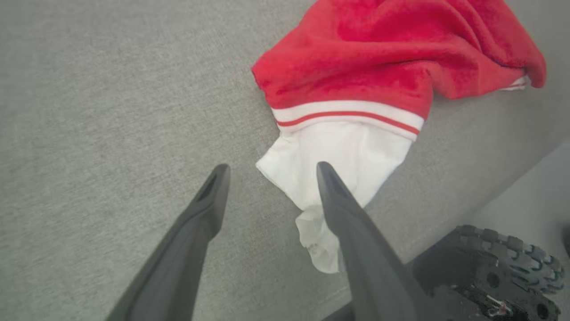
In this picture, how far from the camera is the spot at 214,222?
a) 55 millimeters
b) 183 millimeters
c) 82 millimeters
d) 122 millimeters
c) 82 millimeters
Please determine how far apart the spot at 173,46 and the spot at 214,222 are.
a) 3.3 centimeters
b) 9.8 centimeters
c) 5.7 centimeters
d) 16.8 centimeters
d) 16.8 centimeters
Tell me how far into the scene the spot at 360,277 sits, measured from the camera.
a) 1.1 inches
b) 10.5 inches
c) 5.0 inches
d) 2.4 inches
d) 2.4 inches
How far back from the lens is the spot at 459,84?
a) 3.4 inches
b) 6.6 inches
b) 6.6 inches
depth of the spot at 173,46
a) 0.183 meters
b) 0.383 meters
a) 0.183 meters
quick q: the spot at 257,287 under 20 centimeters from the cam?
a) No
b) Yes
b) Yes
